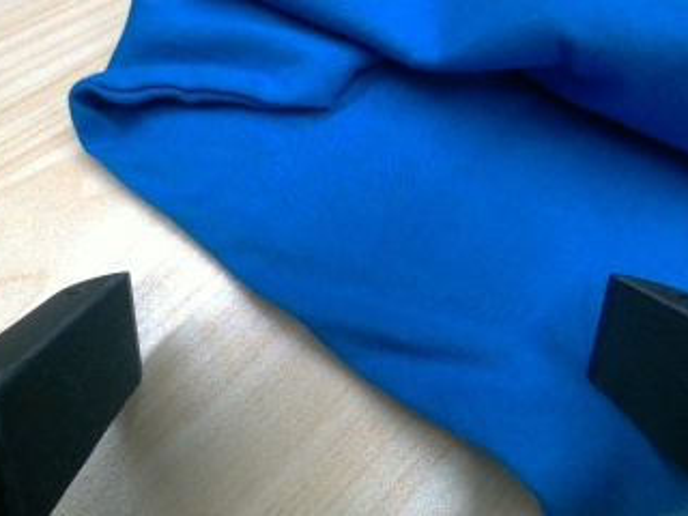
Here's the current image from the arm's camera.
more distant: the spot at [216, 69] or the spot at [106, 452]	the spot at [216, 69]
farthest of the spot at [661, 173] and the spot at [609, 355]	the spot at [661, 173]
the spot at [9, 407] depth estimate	52 millimetres
